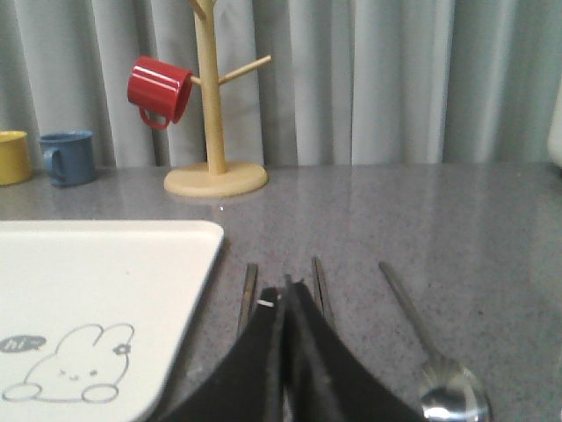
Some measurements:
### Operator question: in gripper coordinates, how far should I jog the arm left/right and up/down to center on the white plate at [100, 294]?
14.6 cm left, 12.1 cm down

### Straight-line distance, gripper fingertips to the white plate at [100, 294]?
27.5 cm

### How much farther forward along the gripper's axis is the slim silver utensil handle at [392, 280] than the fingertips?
21.0 cm

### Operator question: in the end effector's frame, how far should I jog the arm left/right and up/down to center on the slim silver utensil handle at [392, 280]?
8.9 cm right, 11.4 cm down

